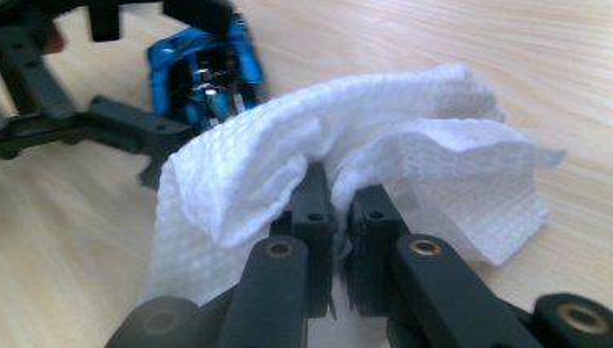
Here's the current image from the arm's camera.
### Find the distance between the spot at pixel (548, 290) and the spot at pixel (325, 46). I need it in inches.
Around 6.8 in, point to point.

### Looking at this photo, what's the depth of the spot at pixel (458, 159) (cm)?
Its depth is about 9.3 cm.

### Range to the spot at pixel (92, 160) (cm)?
The spot at pixel (92, 160) sits about 21.1 cm away.

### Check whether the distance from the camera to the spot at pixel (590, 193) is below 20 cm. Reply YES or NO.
YES

